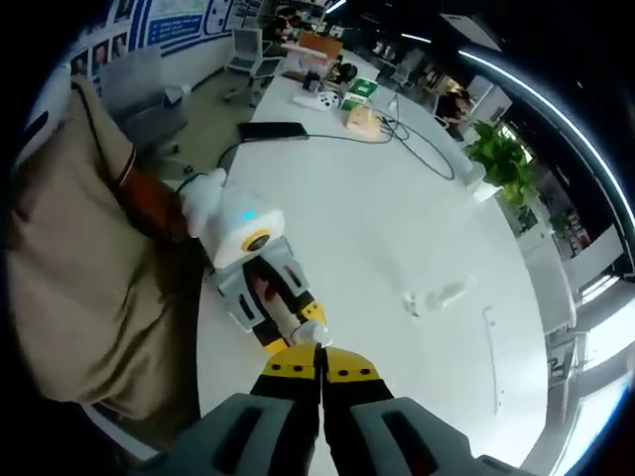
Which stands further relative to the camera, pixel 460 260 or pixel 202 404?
pixel 460 260

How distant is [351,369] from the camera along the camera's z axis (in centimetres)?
7.9

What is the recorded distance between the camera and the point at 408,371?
26.0 cm

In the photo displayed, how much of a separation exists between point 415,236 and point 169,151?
1.668 meters

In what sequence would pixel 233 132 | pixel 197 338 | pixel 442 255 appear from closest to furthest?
pixel 197 338 → pixel 442 255 → pixel 233 132

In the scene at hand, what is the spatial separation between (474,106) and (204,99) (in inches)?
191.43

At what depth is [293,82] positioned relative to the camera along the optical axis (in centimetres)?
67.8

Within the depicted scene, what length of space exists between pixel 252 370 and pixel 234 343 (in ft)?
0.124

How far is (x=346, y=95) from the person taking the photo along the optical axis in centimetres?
59.5

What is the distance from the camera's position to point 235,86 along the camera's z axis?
1965 millimetres

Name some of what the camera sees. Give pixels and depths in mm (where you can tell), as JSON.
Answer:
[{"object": "clear cover", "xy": [439, 294]}, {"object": "pump bottle", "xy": [309, 332], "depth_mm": 159}, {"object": "plant", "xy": [501, 160]}]

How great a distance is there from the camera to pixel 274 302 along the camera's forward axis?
0.250 m

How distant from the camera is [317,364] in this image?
0.087 meters

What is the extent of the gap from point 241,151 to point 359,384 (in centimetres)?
42.7

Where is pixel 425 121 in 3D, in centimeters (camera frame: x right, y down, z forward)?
(63.0, -78.4, 106.8)

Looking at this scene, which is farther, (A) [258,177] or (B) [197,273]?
(A) [258,177]

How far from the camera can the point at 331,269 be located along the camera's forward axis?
30.6 cm

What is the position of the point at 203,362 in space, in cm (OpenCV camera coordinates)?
(-14.0, 13.6, 18.5)
